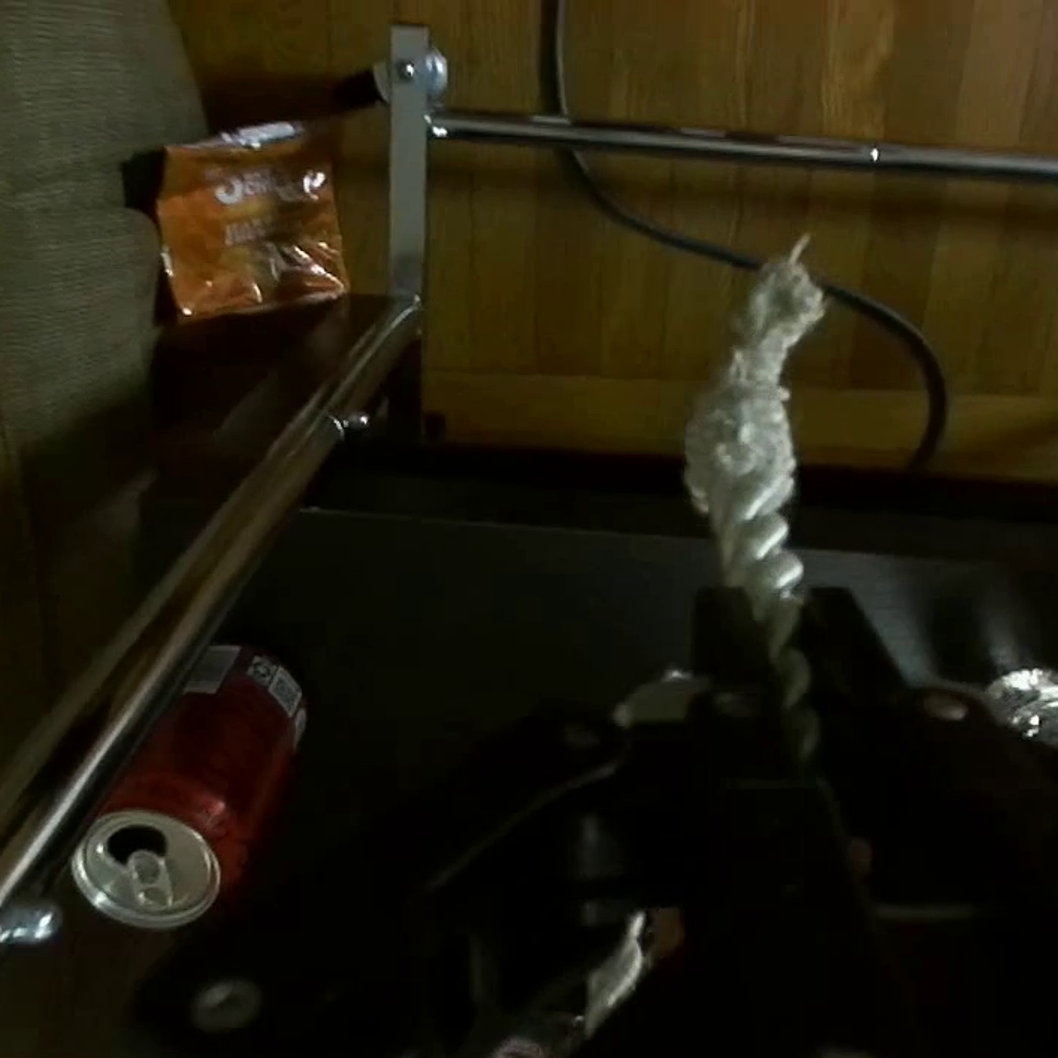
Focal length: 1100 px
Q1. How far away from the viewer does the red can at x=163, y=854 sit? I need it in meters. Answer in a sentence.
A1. Relative to the camera, the red can at x=163, y=854 sits at a depth of 0.400m.

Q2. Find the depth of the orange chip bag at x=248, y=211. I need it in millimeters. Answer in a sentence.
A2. Relative to the camera, the orange chip bag at x=248, y=211 sits at a depth of 807mm.

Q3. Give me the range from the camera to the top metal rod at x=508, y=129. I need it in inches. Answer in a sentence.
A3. Measured from the camera, the top metal rod at x=508, y=129 is 30.5in away.

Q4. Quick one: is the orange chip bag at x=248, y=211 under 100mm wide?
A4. No.

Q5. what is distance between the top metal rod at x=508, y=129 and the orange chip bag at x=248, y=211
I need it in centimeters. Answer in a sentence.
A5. The Euclidean distance from the top metal rod at x=508, y=129 to the orange chip bag at x=248, y=211 measures 20.2cm.

